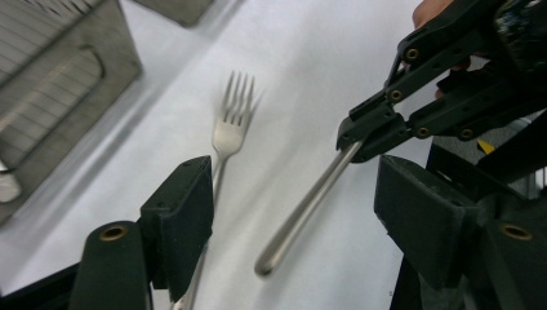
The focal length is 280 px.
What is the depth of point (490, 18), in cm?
12.3
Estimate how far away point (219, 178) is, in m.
0.21
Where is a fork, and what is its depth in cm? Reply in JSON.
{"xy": [234, 113], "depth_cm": 22.8}
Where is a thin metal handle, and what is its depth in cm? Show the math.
Location: (346, 154)
Opposite edges: (260, 274), (347, 147)
Span in pixels = √((347 - 260)² + (274 - 147)²) = 154 px
Actual span ≈ 10.1 cm
Distance = focal length · actual span / span in pixels = 280 · 10.1 / 154 = 18.4 cm
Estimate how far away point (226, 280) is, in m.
0.18
